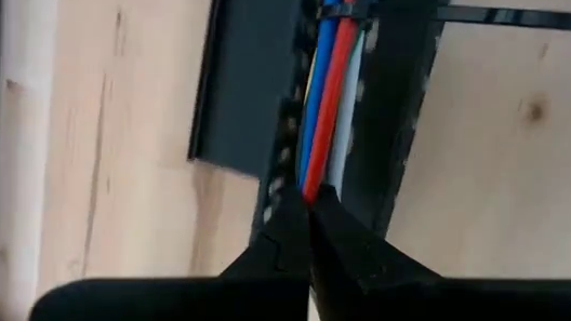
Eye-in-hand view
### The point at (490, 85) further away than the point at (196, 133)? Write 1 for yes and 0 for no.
0

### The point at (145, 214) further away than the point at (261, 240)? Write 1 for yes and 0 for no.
1

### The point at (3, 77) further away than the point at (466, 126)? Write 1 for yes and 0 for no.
1

